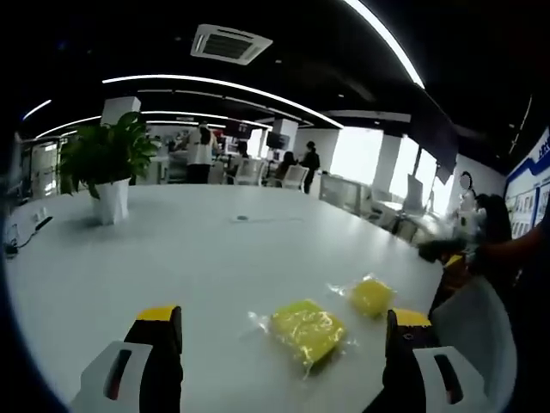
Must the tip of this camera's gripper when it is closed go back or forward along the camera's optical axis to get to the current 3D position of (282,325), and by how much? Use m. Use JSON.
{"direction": "forward", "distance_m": 0.077}

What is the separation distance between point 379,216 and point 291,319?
238.1 centimetres

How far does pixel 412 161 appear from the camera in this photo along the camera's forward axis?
358.7 centimetres

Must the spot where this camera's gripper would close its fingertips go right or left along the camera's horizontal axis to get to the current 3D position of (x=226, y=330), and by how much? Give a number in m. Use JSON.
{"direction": "left", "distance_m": 0.077}

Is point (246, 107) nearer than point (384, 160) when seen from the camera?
No

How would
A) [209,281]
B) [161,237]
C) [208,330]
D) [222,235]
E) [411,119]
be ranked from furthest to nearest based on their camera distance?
[411,119] → [222,235] → [161,237] → [209,281] → [208,330]

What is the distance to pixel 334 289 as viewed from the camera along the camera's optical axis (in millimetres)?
348

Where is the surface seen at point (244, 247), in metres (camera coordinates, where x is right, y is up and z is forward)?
(-0.098, -0.056, 0.439)

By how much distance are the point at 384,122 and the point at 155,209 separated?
204.22 inches

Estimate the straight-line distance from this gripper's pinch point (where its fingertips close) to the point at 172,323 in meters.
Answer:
0.077

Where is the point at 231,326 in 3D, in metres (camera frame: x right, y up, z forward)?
(-0.074, -0.142, 0.220)

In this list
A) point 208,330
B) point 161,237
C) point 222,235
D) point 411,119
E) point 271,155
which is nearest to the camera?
point 208,330

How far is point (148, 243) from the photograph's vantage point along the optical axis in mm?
338

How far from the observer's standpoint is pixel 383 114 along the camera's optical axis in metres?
3.247

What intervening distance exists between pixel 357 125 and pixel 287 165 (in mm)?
3239

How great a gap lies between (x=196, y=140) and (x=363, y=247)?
8.495 ft

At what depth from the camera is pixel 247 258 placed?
395 millimetres

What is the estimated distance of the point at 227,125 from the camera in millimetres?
2823

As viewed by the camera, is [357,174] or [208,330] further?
[357,174]

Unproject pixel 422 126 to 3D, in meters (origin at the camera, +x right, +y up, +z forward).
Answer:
(0.721, 0.516, 0.639)

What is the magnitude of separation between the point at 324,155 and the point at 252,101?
2.924 metres

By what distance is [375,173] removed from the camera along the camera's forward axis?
14.657 feet

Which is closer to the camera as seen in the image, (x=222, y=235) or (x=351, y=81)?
(x=222, y=235)

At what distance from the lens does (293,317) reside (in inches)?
8.38

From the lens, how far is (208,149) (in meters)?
2.342

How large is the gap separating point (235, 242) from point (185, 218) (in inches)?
8.36

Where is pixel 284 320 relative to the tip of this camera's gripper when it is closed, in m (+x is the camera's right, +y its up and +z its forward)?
(0.002, -0.070, 0.084)
